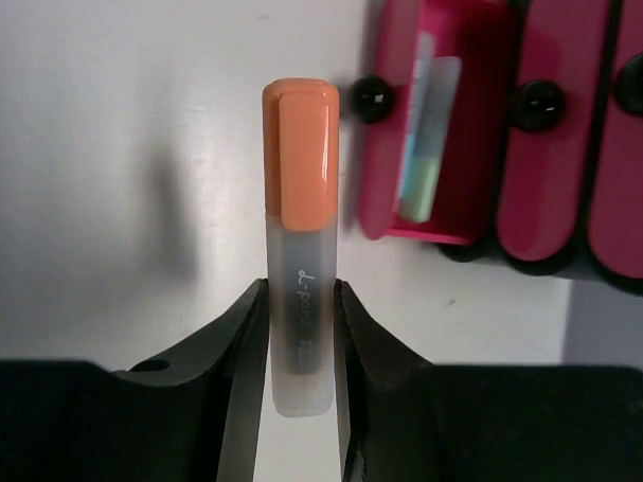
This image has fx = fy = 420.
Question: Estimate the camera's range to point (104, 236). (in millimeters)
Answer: The camera is 224 mm from point (104, 236).

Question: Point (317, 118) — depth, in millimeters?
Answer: Estimated at 117 mm.

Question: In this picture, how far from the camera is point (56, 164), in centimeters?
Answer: 21.1 cm from the camera.

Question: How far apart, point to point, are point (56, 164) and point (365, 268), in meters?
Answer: Somewhere around 0.204 m.

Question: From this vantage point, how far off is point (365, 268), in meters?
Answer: The depth is 0.309 m.

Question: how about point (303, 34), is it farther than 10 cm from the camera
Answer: Yes.

